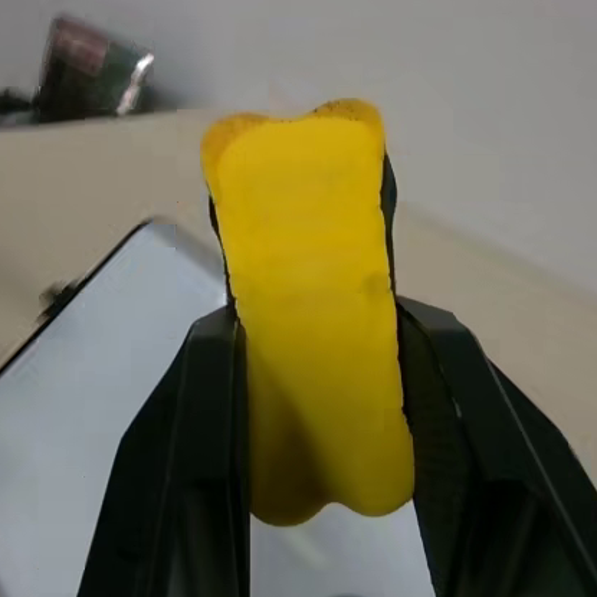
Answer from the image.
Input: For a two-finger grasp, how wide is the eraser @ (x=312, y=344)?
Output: 2.3 centimetres
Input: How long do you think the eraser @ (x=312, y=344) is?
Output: 5.8 centimetres
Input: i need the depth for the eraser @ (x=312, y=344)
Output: 8.1 centimetres
